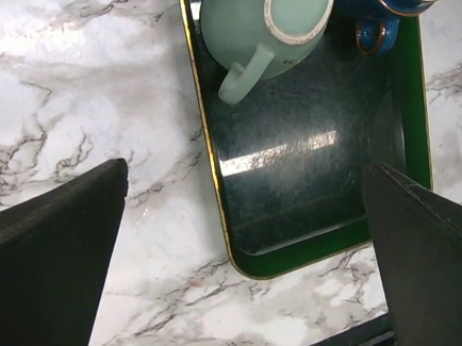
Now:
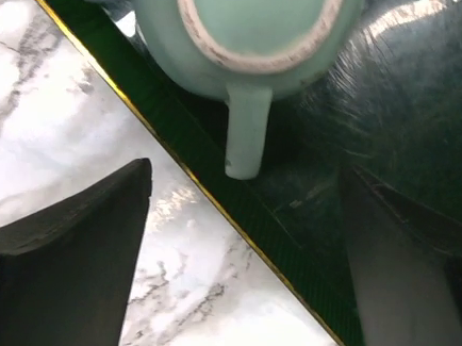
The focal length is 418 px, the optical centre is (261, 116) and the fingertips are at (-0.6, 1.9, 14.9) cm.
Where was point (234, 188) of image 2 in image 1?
[211, 114]
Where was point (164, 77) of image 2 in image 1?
[200, 39]
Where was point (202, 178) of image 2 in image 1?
[202, 97]
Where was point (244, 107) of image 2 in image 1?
[261, 56]
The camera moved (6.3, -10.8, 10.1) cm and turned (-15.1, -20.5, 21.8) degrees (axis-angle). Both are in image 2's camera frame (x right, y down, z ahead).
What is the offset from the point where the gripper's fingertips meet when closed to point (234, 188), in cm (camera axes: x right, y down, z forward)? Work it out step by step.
In image 1: (211, 114)
Lens distortion: small
With the camera's turn undone = (211, 114) rotated by (15.1, 20.5, -21.8) degrees = (342, -8)
Shift in y = -8 − 188 = -196 px
Pixels from centre = -8 − 116 = -124 px
Depth = (focal length × move down − pixels from centre × move ahead) ÷ shift = (418 × (-10.8) − (-124) × 10.1) ÷ (-196) = (-4514.4 − (-1252.4)) ÷ (-196) = -3262 ÷ (-196) = 16.6 cm
Right of the camera = (x − centre x) × depth ÷ focal length = (234 − 261) × 16.6 ÷ 418 = -1.1 cm
Down from the camera = (y − centre y) × depth ÷ focal length = (188 − 116) × 16.6 ÷ 418 = 2.9 cm
Offset = (right, down, depth) − fingertips = (-1.1, 2.9, 16.6) − (-0.6, 1.9, 14.9) = (-0.5, 1.0, 1.7) cm
Is that point where the fingertips would close? no
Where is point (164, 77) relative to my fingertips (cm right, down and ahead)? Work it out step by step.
In image 1: (200, 39)
Lens distortion: small
With the camera's turn undone = (200, 39) rotated by (15.1, 20.5, -21.8) degrees = (301, -80)
Shift in y = -80 − 77 = -157 px
Pixels from centre = -80 − 116 = -196 px
Depth = (focal length × move down − pixels from centre × move ahead) ÷ shift = (418 × (-10.8) − (-196) × 10.1) ÷ (-157) = (-4514.4 − (-1979.6)) ÷ (-157) = -2534.8 ÷ (-157) = 16.1 cm
Right of the camera = (x − centre x) × depth ÷ focal length = (164 − 261) × 16.1 ÷ 418 = -3.7 cm
Down from the camera = (y − centre y) × depth ÷ focal length = (77 − 116) × 16.1 ÷ 418 = -1.5 cm
Offset = (right, down, depth) − fingertips = (-3.7, -1.5, 16.1) − (-0.6, 1.9, 14.9) = (-3.1, -3.4, 1.2) cm
Is that point where the fingertips would close? no
